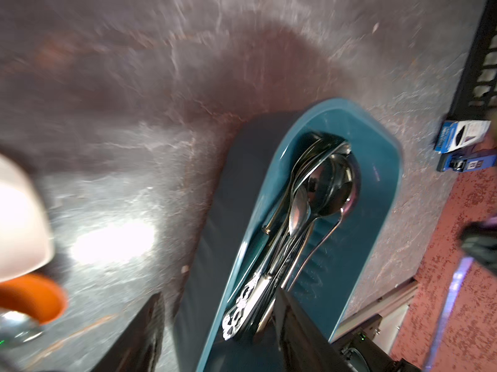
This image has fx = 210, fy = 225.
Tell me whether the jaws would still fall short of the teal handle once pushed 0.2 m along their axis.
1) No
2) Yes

1) No

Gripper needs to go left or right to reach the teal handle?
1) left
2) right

2) right

